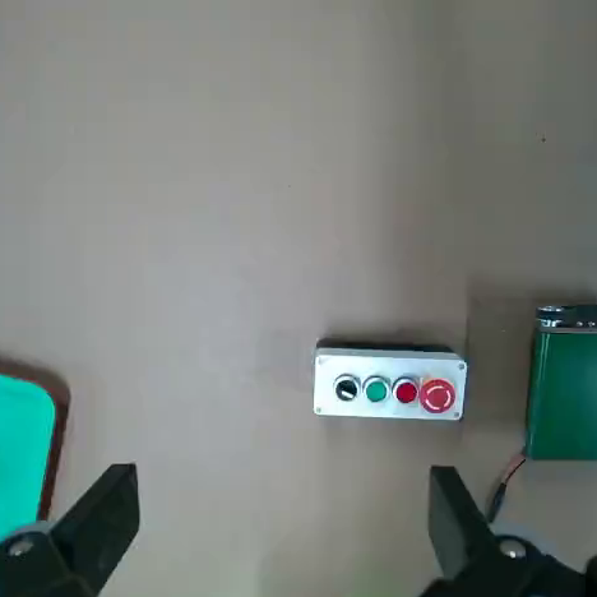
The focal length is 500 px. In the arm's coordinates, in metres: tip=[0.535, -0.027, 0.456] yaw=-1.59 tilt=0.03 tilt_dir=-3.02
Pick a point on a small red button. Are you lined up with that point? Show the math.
Small red button: at (436, 396)
Going straight down, the gripper lands at: (311, 296)
Error right in the picture ≈ 0.139 m
Error up in the picture ≈ -0.100 m
Picture right, in the arm's axes = (cos(yaw), sin(yaw)) = (cos(-1.59), sin(-1.59)) = (-0.019, -1.000)
Picture up, in the arm's axes = (-sin(yaw), cos(yaw)) = (1.000, -0.019)
Move = error right × picture right + error up × picture up = 0.139 × (-0.019, -1.000) + (-0.100) × (1.000, -0.019) = (-0.103, -0.137) m
Target = tip + move = (0.535, -0.027) + (-0.103, -0.137) = (0.432, -0.164) m
Distance to move = √((-0.103)² + (-0.137)²) = 0.171 m
Lined up (within 0.02 m)? 0.171 ≥ 0.02, so no
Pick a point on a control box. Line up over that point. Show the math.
Control box: at (360, 382)
Going straight down, the gripper lands at: (311, 296)
Error right in the picture ≈ 0.056 m
Error up in the picture ≈ -0.088 m
Picture right, in the arm's axes = (cos(yaw), sin(yaw)) = (cos(-1.59), sin(-1.59)) = (-0.019, -1.000)
Picture up, in the arm's axes = (-sin(yaw), cos(yaw)) = (1.000, -0.019)
Move = error right × picture right + error up × picture up = 0.056 × (-0.019, -1.000) + (-0.088) × (1.000, -0.019) = (-0.089, -0.054) m
Target = tip + move = (0.535, -0.027) + (-0.089, -0.054) = (0.446, -0.081) m
Distance to move = √((-0.089)² + (-0.054)²) = 0.104 m
Lined up before the move (within 0.02 m)? 0.104 ≥ 0.02, so no
